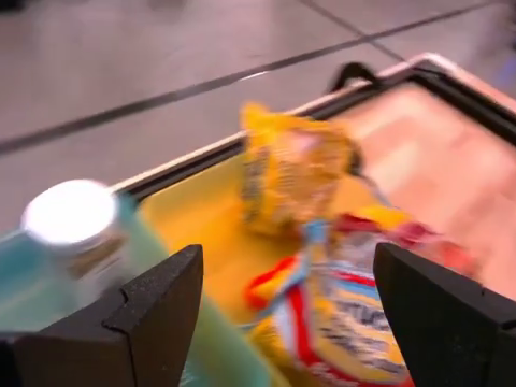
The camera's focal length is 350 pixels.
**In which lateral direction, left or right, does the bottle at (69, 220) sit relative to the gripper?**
Left.

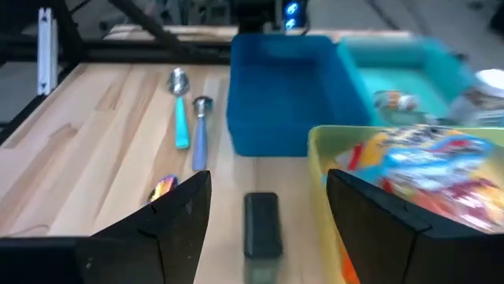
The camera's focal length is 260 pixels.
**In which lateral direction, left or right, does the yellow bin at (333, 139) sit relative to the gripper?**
Right.

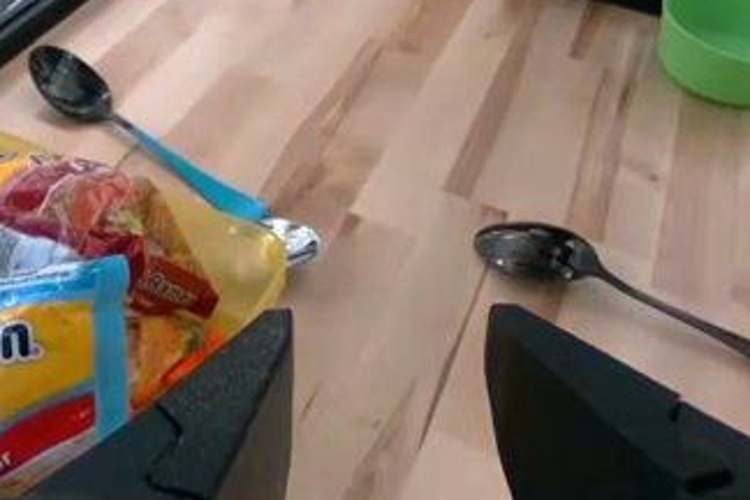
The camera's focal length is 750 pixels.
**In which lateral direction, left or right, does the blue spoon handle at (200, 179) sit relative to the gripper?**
Left.

